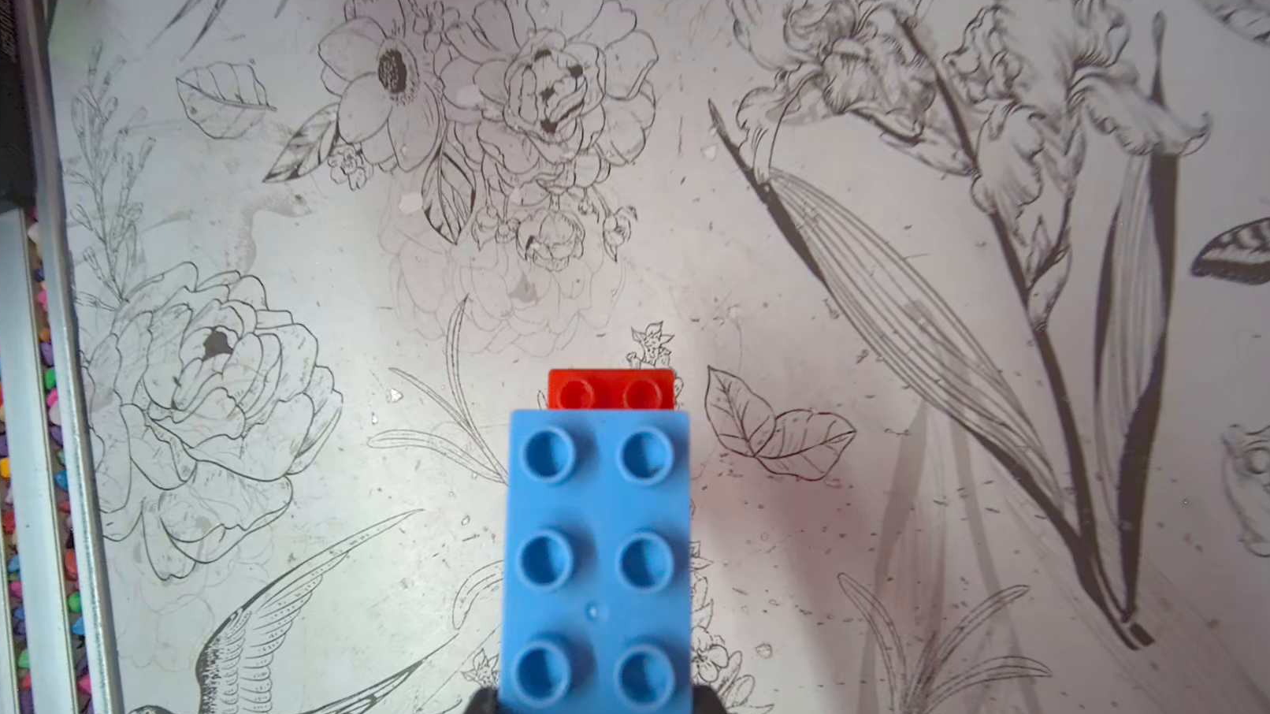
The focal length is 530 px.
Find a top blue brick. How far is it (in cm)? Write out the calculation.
Location: (598, 496)
Opposite edges: (503, 624), (690, 624)
Size in pixels = 690 - 503 = 187 px
Actual size ~ 3.1 cm
Distance from the camera = focal length * actual size / size in pixels = 530 * 3.1 / 187 = 8.8 cm
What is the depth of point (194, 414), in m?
0.26
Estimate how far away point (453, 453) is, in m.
0.24
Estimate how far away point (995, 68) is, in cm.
23.7
